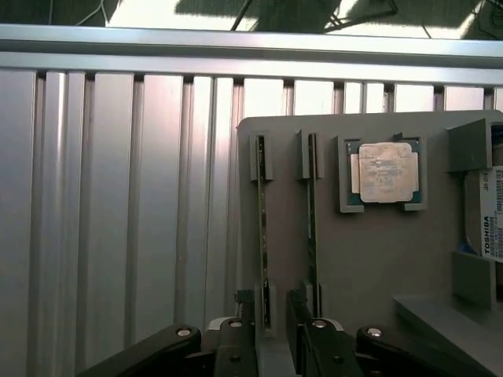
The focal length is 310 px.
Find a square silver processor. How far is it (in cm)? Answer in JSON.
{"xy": [384, 173], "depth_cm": 22.3}
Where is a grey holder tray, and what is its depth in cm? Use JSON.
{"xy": [377, 259], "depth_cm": 23.6}
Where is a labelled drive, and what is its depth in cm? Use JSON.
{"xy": [489, 224], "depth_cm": 20.4}
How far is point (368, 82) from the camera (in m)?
0.246
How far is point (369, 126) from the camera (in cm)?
23.6
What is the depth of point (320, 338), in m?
0.092
